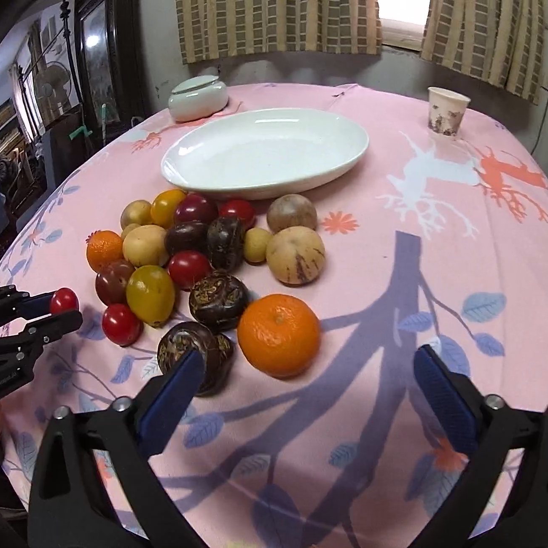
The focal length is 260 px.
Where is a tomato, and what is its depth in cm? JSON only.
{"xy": [122, 326], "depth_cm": 14.4}
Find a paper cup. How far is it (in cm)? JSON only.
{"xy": [447, 105], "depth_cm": 29.9}
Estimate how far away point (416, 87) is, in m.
0.763
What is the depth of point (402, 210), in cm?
23.6
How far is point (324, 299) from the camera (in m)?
0.180
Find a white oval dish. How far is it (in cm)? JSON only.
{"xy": [271, 153], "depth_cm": 30.2}
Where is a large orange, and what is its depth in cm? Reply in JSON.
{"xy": [278, 330], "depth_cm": 12.9}
